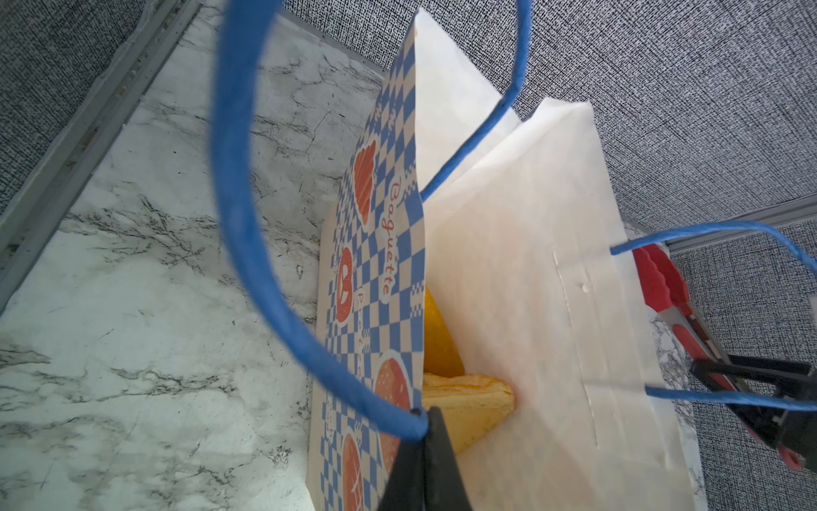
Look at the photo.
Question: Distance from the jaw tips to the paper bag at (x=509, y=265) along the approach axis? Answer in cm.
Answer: Around 13.8cm forward.

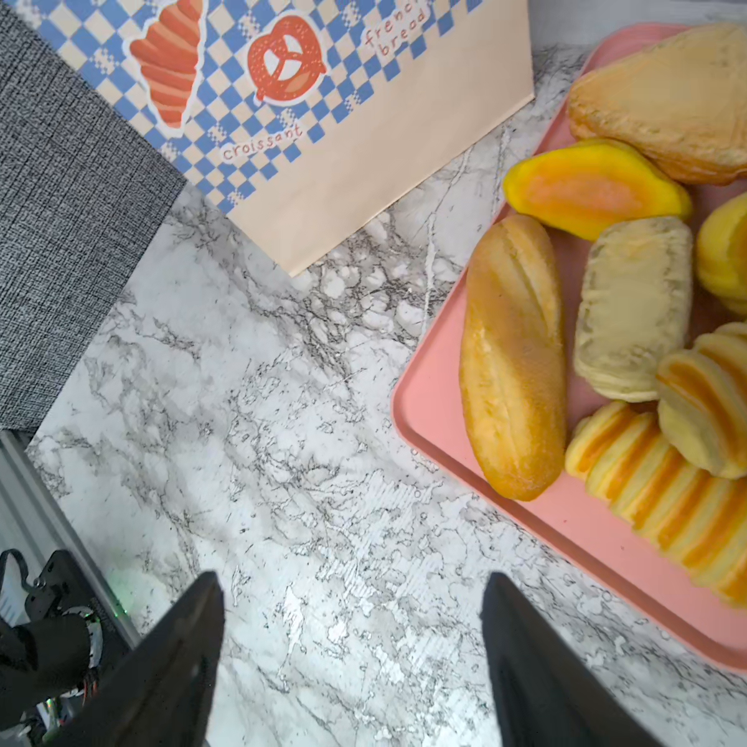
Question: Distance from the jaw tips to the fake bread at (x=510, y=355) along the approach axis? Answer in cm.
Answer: Around 18.5cm forward.

